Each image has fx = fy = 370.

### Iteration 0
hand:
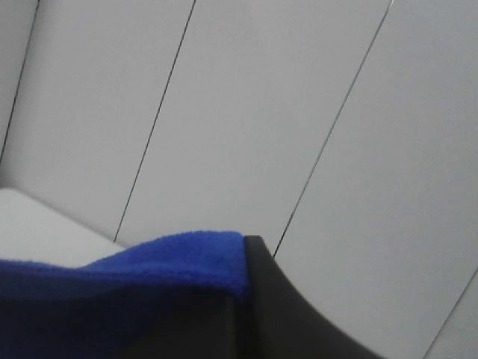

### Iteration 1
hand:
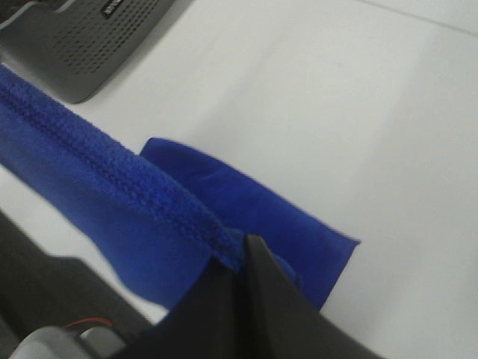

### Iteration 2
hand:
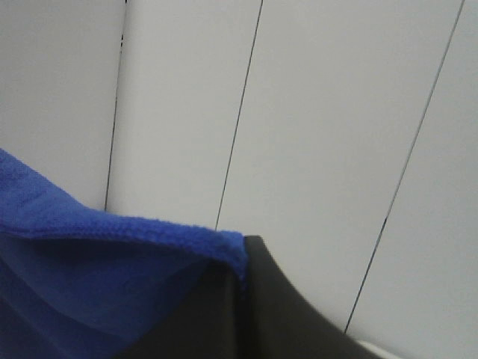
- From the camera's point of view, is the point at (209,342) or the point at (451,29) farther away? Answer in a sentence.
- Between the point at (451,29) and the point at (209,342), the object deeper in the scene is the point at (451,29).
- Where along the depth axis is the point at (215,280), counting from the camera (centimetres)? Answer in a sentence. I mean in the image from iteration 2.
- From the lens, the point at (215,280) is about 8.9 cm away.
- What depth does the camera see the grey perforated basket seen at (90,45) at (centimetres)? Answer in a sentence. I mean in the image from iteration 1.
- Relative to the camera, the grey perforated basket seen at (90,45) sits at a depth of 57.5 cm.
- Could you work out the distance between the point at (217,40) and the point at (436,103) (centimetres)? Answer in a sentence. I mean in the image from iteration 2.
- The point at (436,103) lies at a distance from the point at (217,40) of about 41.6 cm.
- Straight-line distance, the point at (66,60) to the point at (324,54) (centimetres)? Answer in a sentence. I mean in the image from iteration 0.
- distance from the point at (66,60) to the point at (324,54) is roughly 53.3 cm
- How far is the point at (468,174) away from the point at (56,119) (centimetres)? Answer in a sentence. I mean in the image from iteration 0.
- Measured point to point, the point at (468,174) and the point at (56,119) are 81.2 cm apart.
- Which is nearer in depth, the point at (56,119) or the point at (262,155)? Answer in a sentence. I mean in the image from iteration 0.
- Out of the point at (56,119) and the point at (262,155), closest to the camera is the point at (262,155).
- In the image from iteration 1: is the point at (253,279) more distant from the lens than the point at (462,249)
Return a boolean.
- False
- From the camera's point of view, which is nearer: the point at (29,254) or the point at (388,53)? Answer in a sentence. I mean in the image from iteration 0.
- Of the point at (29,254) and the point at (388,53), the lower depth value goes to the point at (388,53).
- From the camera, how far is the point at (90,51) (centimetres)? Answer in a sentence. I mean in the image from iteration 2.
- The point at (90,51) sits 86.8 cm from the camera.
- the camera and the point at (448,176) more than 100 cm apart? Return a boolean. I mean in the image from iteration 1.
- False
